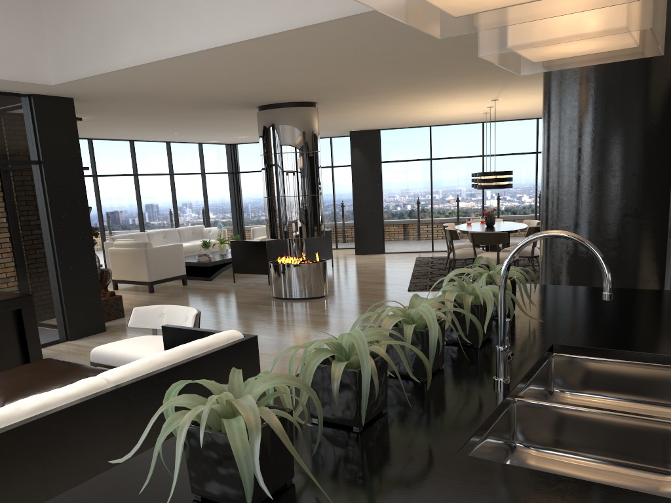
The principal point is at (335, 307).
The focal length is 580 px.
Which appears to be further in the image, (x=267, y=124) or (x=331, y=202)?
(x=331, y=202)

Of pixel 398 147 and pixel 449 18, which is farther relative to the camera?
pixel 398 147

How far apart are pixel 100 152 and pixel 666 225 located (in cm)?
1055

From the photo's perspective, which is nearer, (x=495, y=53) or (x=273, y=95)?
(x=495, y=53)

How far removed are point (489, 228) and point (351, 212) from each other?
211 inches

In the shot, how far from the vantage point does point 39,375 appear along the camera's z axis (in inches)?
152

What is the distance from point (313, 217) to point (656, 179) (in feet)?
16.7

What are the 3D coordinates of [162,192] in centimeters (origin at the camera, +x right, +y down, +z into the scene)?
(-384, -253, 1281)

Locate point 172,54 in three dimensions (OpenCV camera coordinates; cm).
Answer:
(-137, -212, 484)

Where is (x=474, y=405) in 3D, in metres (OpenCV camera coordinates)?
(0.35, 0.25, 1.45)

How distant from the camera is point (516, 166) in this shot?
12316mm

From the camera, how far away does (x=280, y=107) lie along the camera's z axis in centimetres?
787

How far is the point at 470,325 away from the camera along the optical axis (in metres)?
1.94

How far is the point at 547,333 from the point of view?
80.8 inches

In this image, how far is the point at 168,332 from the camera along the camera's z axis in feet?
12.8

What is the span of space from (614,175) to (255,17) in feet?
9.16

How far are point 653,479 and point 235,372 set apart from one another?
3.42ft

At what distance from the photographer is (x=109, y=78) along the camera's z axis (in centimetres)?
560

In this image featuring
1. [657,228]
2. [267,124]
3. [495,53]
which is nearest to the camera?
[495,53]

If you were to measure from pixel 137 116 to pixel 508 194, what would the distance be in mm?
7767

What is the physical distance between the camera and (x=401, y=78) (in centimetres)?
649

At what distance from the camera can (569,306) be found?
2.44 metres

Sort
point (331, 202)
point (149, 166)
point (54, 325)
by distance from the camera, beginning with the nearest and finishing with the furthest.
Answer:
1. point (54, 325)
2. point (149, 166)
3. point (331, 202)
